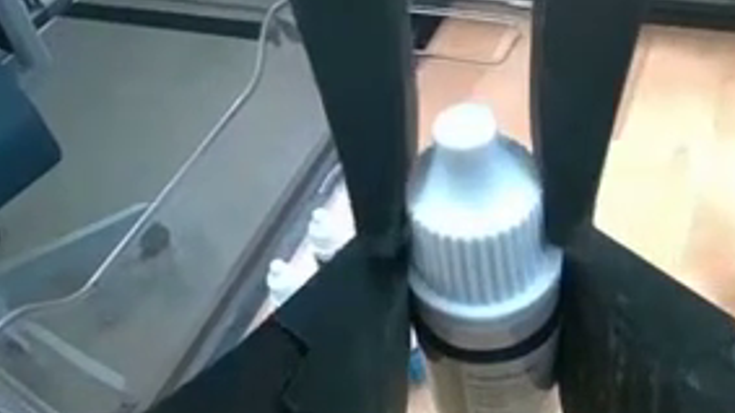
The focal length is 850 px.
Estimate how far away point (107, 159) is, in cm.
185.1
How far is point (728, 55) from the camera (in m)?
0.500
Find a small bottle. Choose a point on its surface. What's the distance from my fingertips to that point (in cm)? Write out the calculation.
Where the fingertips would meet: pixel (485, 268), depth ≈ 10.9 cm
Small bottle: pixel (484, 258), depth ≈ 8.6 cm
Forward = object depth − fingertip depth = 8.6 − 10.9 = -2.3 cm
Right of the fingertips ≈ -0.2 cm
Down from the fingertips ≈ -0.5 cm
Distance = √(forward² + right² + down²) = √((-2.3)² + (-0.2)² + (-0.5)²) = 2.4 cm
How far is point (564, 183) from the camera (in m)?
0.087
